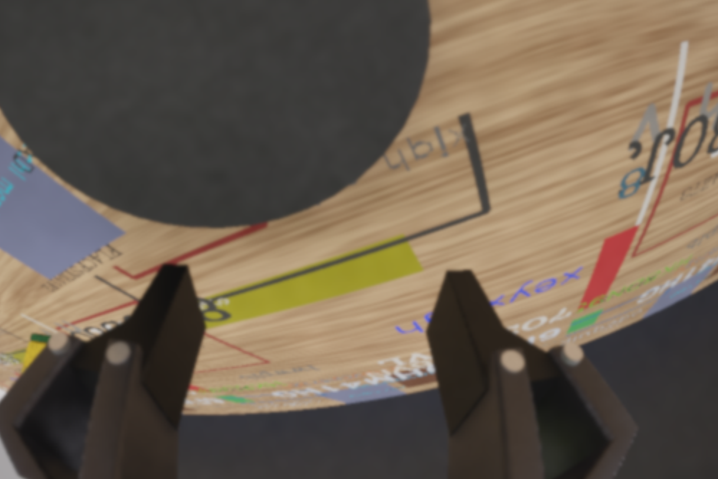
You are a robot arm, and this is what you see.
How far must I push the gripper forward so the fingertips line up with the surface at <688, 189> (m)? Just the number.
0.028
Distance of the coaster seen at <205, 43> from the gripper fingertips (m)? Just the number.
0.063
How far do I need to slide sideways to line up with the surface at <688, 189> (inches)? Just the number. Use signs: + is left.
-6.3
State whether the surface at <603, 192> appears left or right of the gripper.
right
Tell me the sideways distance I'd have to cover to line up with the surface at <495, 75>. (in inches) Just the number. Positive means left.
-1.5
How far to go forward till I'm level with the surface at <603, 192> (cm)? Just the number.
2.6
